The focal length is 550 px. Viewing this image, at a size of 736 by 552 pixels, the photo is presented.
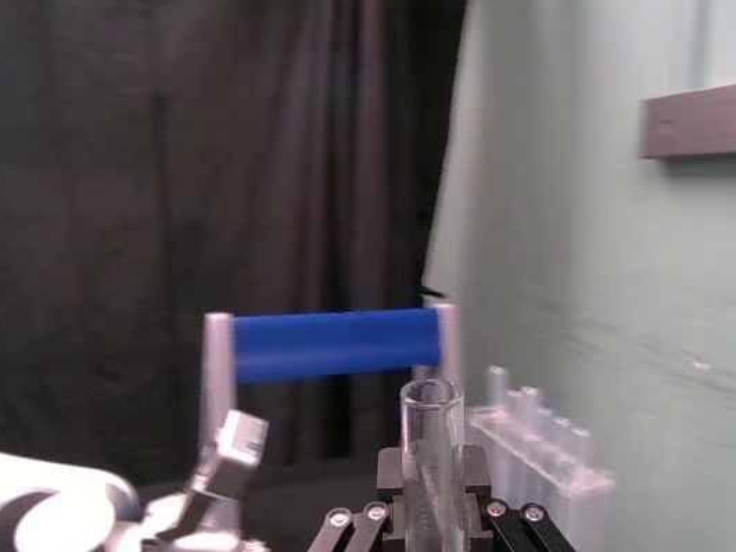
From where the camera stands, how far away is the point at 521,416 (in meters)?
0.540

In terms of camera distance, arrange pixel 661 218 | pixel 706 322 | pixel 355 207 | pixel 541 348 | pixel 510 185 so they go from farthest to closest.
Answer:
pixel 510 185, pixel 541 348, pixel 355 207, pixel 661 218, pixel 706 322

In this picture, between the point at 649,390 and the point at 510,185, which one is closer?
the point at 649,390

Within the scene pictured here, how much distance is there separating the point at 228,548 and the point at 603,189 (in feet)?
2.638

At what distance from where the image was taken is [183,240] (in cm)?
120.2

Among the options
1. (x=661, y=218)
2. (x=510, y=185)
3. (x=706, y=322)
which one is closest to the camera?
(x=706, y=322)

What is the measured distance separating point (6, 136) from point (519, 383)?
1.159 m

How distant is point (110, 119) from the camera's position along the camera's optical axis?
113.9 cm

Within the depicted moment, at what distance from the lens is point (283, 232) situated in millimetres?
1189

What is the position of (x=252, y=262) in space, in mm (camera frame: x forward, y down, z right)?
(1229, -30, -254)

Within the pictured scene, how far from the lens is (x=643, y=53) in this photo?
83.1 centimetres

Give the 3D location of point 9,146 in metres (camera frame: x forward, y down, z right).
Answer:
(1.115, -0.258, -0.711)

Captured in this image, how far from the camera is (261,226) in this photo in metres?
1.214

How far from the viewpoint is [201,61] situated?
1153 mm

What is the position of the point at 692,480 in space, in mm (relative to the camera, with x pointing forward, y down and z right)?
(766, 299, 473)

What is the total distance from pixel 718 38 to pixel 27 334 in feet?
4.442

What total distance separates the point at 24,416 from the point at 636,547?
4.019 ft

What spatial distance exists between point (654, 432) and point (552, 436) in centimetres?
44.2

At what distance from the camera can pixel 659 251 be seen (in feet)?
2.683

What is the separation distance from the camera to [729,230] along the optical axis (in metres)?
0.708

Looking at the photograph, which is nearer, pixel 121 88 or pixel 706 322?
pixel 706 322

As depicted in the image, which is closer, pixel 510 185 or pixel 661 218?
pixel 661 218

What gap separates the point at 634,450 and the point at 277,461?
2.410 feet
